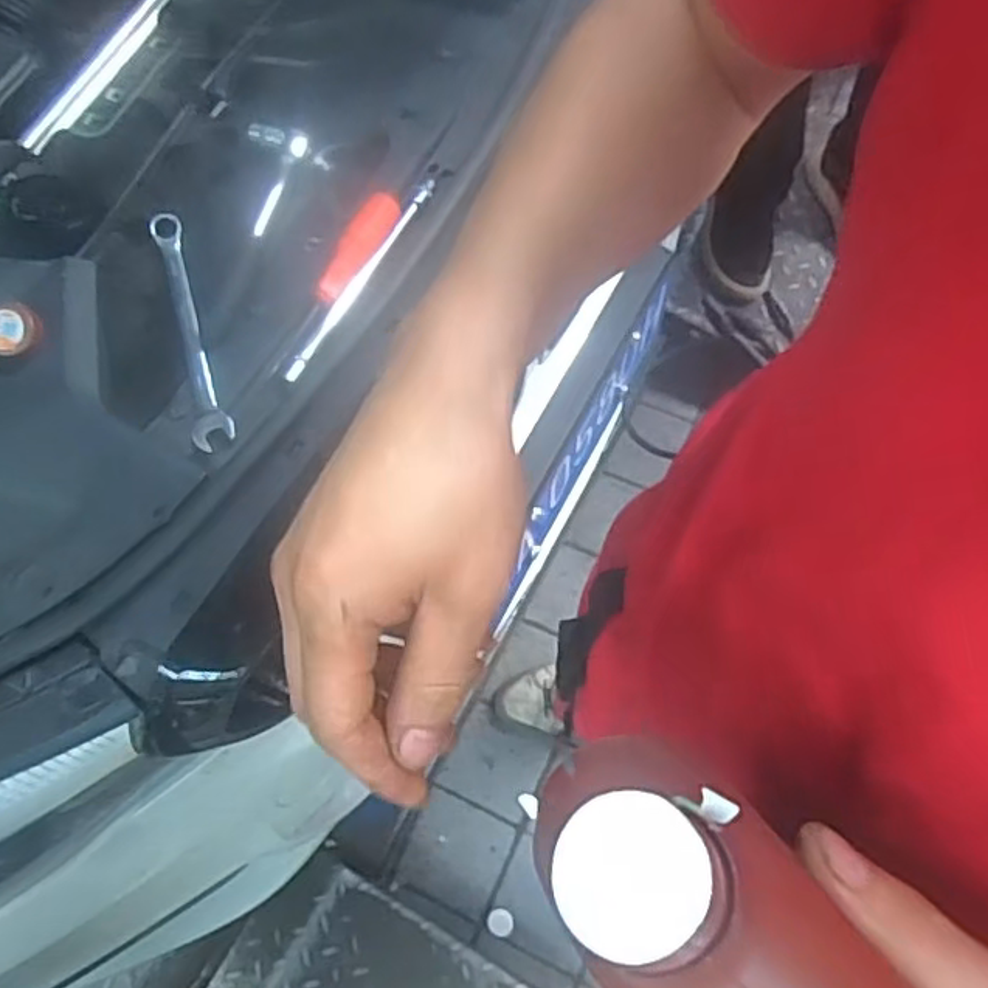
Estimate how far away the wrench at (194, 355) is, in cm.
66.5
